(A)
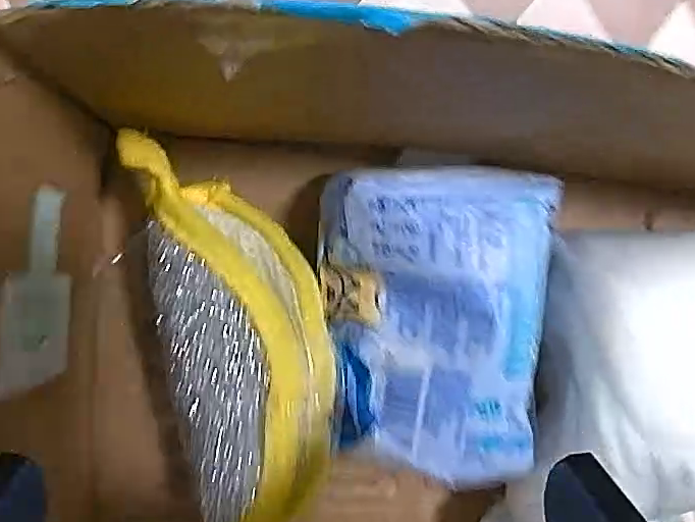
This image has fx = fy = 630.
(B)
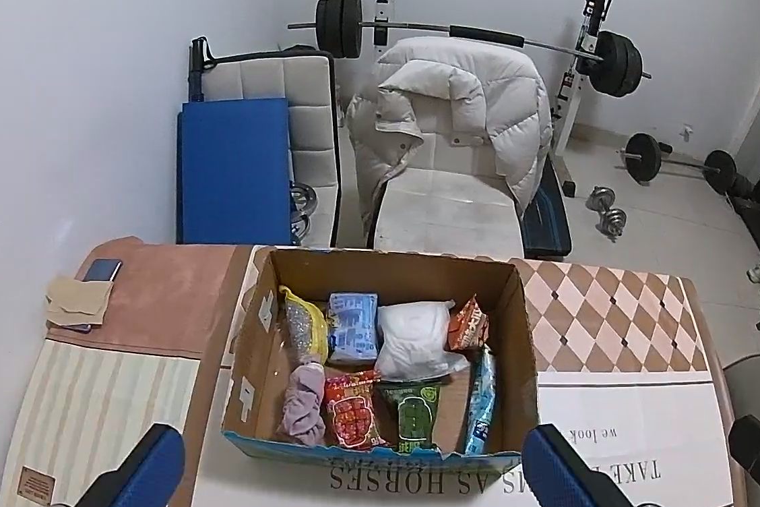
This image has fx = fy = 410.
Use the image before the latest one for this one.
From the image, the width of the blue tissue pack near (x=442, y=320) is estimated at 6.3 cm.
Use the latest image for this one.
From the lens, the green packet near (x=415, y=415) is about 46.6 cm away.
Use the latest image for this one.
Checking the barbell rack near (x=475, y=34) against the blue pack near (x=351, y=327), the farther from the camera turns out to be the barbell rack.
